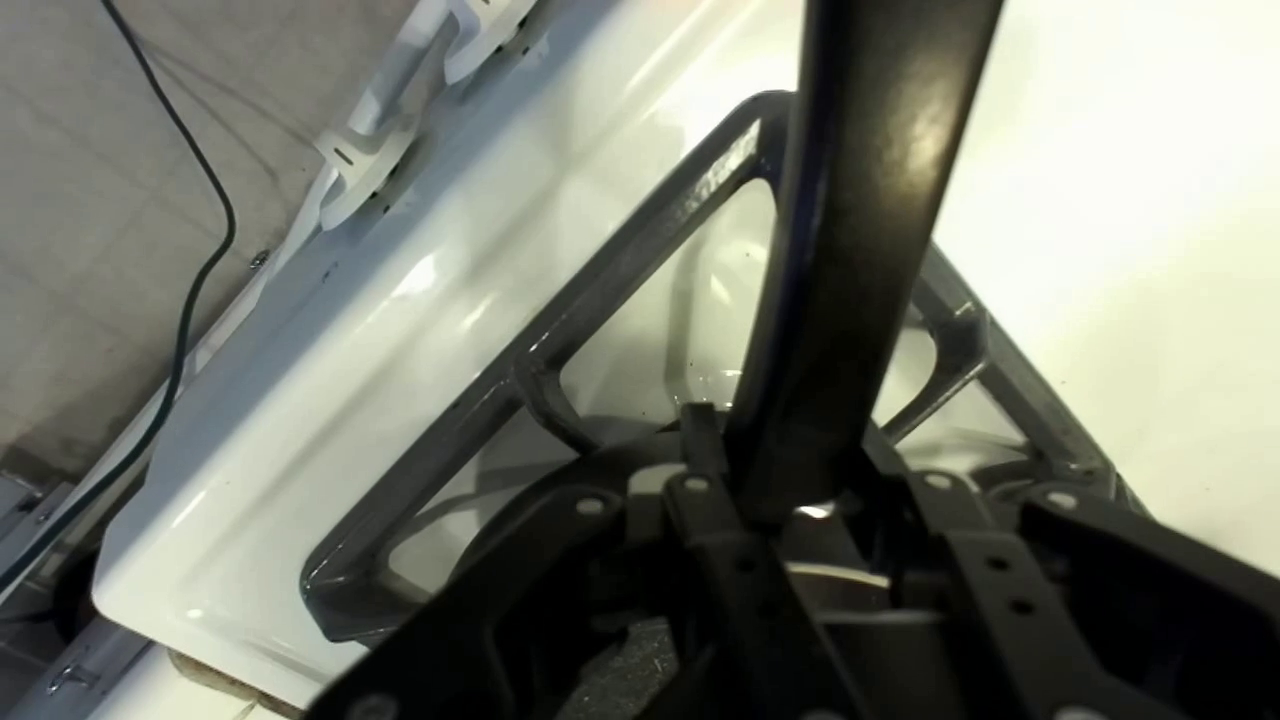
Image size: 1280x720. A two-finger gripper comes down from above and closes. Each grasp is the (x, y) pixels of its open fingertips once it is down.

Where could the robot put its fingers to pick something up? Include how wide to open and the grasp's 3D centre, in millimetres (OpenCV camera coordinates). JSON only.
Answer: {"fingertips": [[479, 443], [603, 339]], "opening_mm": 58, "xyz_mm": [-36, 9, 256]}

